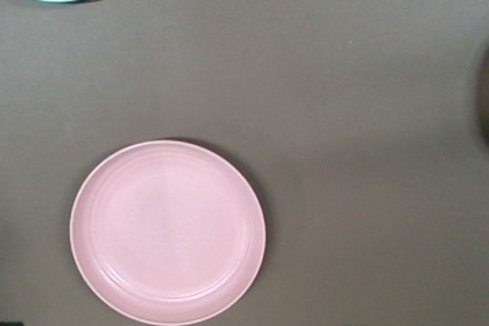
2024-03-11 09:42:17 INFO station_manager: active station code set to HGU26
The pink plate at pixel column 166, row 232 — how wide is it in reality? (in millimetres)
199 millimetres

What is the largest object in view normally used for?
It is normally used for holding or serving food.

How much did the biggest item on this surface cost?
The photo can't tell me that.

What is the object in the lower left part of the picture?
It is a round pink plate.

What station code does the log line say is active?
HGU26

